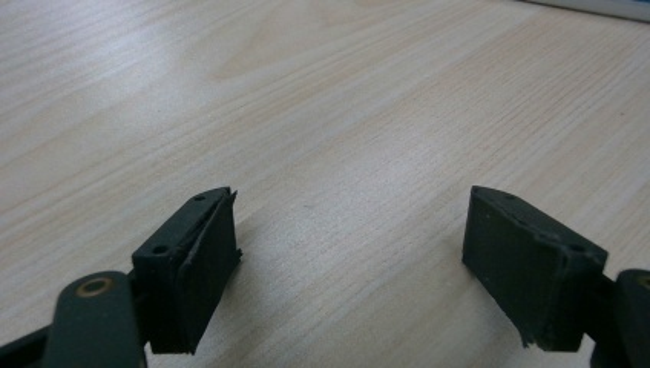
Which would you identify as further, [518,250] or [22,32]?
[22,32]

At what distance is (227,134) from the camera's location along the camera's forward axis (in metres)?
0.125

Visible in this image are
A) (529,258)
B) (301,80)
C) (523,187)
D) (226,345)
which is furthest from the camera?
(301,80)

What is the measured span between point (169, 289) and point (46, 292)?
0.067 metres

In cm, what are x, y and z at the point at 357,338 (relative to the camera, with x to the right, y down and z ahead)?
(0.9, 4.3, 9.4)

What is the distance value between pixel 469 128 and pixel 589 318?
8.0 cm

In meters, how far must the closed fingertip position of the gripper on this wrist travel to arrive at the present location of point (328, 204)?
0.008

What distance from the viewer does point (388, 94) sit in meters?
0.135

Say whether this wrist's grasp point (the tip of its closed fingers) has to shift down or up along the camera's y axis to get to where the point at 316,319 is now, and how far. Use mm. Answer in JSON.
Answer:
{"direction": "down", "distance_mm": 32}

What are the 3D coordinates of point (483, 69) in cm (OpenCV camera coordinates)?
(6.7, -4.9, 14.0)

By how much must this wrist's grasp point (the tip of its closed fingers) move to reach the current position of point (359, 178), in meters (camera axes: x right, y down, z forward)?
(0.002, -0.009, 0.004)

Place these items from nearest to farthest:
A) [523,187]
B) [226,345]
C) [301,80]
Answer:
1. [226,345]
2. [523,187]
3. [301,80]

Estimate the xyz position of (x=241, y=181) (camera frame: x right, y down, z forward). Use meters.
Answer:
(-0.029, -0.001, 0.116)

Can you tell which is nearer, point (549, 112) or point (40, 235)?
point (40, 235)

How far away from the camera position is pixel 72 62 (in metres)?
0.142

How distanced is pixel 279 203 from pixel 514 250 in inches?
2.75

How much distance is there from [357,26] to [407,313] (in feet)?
0.408

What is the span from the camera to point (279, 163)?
12.0 cm

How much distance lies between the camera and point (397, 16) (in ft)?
0.512

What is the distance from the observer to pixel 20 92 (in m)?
0.133

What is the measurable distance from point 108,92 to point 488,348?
0.535 ft

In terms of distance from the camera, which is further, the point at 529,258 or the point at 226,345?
the point at 226,345

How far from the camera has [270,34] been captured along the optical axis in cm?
15.1

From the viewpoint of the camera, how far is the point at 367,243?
0.349 ft

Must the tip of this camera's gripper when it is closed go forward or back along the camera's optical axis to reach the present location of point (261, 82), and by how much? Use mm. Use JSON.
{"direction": "forward", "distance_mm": 24}

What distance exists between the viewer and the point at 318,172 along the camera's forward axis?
118mm
